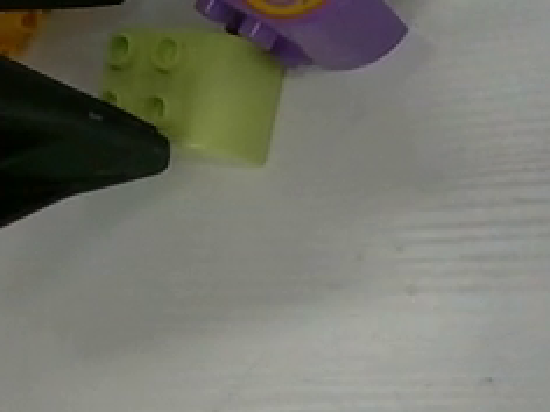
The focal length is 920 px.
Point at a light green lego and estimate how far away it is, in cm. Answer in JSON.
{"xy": [206, 84], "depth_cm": 24.3}
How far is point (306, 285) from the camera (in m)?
0.243
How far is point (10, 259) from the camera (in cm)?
29.5
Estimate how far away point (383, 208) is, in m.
0.234
